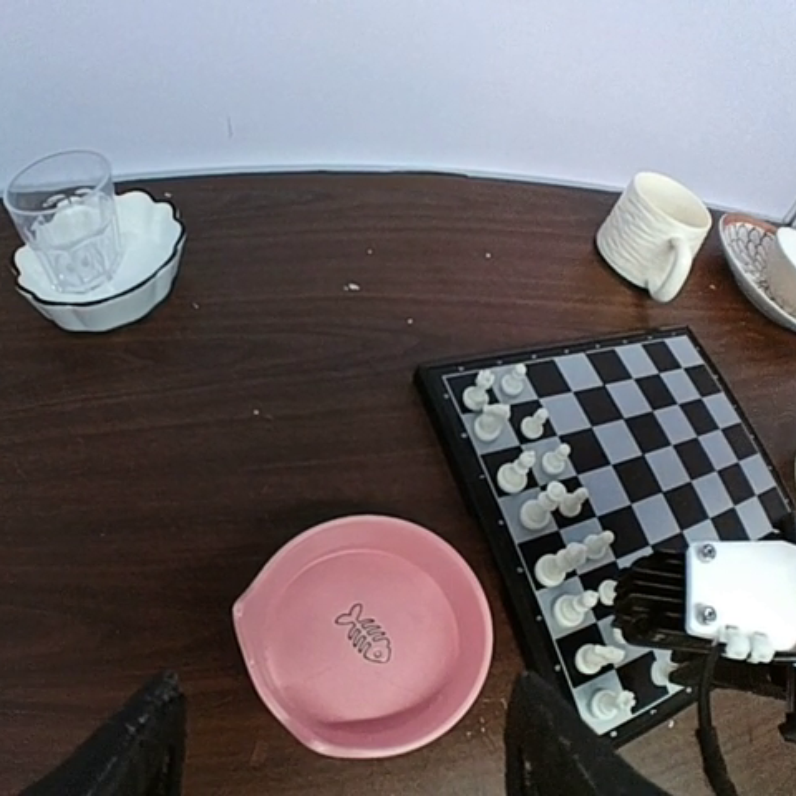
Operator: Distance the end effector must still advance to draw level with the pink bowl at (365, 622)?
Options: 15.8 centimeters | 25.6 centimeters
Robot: 15.8 centimeters
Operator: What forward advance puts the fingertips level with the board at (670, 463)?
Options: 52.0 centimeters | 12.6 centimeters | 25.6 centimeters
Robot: 25.6 centimeters
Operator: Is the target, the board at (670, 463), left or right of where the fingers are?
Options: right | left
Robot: right
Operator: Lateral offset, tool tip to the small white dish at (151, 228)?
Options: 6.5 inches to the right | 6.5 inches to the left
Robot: 6.5 inches to the left
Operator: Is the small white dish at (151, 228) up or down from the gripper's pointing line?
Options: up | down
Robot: up
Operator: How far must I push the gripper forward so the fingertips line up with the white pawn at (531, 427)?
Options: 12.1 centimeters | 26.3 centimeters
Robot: 26.3 centimeters
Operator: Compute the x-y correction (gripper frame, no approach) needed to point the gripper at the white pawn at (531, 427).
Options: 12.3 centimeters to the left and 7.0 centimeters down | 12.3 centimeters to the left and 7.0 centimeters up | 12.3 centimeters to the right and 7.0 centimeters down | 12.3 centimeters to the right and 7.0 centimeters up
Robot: 12.3 centimeters to the right and 7.0 centimeters down
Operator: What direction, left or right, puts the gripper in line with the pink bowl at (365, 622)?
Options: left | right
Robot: right
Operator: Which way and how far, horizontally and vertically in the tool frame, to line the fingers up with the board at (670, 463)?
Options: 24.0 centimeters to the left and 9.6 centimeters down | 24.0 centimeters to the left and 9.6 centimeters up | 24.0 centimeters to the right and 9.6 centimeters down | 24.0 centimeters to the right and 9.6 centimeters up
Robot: 24.0 centimeters to the right and 9.6 centimeters down
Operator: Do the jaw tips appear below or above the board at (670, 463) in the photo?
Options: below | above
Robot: below
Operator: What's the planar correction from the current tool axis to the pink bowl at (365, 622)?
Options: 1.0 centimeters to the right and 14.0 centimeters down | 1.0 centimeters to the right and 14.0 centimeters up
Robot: 1.0 centimeters to the right and 14.0 centimeters down
